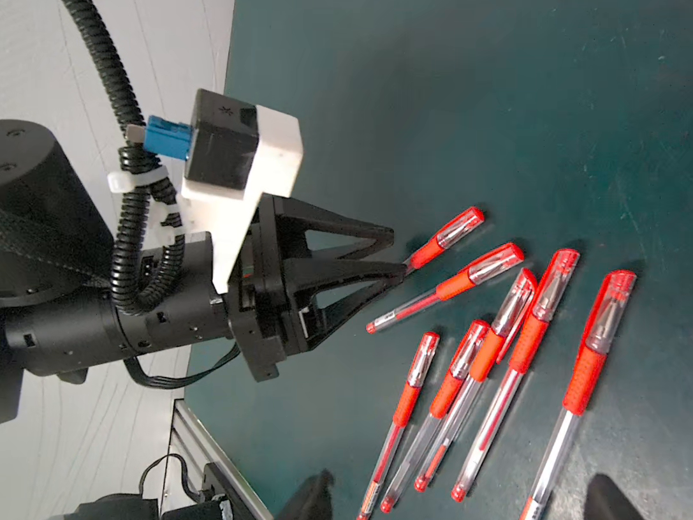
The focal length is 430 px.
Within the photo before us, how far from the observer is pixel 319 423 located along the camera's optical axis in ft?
1.270

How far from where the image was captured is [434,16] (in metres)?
0.316

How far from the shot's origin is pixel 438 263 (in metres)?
0.278

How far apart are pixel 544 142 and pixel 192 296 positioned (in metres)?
0.211

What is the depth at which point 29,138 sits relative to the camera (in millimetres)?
244

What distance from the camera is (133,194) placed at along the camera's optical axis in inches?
8.76

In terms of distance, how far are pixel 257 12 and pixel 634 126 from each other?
0.642m

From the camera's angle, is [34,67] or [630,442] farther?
[34,67]

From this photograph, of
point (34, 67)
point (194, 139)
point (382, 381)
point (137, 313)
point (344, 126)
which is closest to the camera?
point (194, 139)

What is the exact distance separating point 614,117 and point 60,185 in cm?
26.9

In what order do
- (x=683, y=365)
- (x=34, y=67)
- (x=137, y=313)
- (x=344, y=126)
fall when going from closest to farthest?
(x=683, y=365), (x=137, y=313), (x=344, y=126), (x=34, y=67)

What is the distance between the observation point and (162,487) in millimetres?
770

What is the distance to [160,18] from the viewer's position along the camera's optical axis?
0.773 meters

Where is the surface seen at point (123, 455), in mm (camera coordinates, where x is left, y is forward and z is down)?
(341, 796, 294)

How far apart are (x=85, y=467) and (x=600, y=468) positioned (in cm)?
80.8

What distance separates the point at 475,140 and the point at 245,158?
0.141m

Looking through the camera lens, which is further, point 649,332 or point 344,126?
point 344,126

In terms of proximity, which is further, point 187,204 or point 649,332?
point 187,204

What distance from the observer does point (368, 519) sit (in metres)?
0.312

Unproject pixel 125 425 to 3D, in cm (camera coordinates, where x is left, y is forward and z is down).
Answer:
(33.7, 79.3, 24.7)

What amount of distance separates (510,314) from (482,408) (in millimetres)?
55

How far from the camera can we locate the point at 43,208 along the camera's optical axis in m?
0.239

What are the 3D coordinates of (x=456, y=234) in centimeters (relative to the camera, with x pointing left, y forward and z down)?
(-7.0, 25.8, -1.5)
